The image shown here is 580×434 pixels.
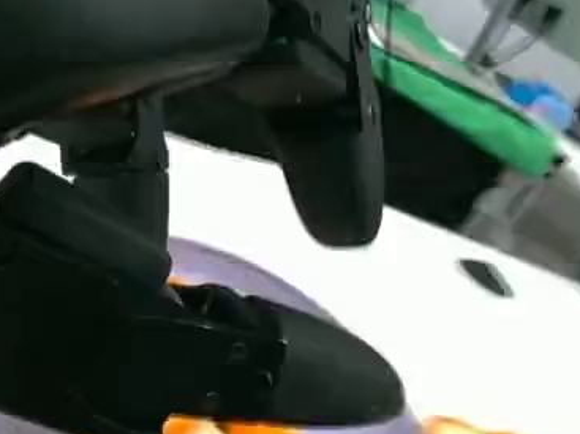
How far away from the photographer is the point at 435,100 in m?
0.878

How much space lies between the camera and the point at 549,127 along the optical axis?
127.9 centimetres

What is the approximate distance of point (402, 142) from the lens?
2.977 ft

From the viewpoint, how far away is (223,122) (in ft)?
2.682

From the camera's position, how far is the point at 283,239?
0.466 meters

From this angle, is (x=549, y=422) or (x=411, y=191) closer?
(x=549, y=422)

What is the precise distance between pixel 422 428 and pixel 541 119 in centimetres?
111.5

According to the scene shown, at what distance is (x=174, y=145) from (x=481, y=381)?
0.973ft

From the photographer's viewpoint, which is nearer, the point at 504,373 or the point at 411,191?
the point at 504,373

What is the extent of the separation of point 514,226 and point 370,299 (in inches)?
26.50

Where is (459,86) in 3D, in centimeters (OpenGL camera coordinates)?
(24.6, 19.2, -91.0)

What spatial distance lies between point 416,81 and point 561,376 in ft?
1.592

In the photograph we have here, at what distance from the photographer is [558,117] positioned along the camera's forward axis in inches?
50.51

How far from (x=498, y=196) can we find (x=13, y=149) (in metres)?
0.776

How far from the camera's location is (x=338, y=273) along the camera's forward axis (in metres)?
0.462

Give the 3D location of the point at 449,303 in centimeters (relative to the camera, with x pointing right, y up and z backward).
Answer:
(13.1, -7.1, -51.3)

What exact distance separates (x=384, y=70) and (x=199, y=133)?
26.6cm

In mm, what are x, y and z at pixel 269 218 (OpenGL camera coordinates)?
(-16, -1, -484)

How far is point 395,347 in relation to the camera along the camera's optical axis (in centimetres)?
41.2

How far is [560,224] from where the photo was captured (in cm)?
275.1
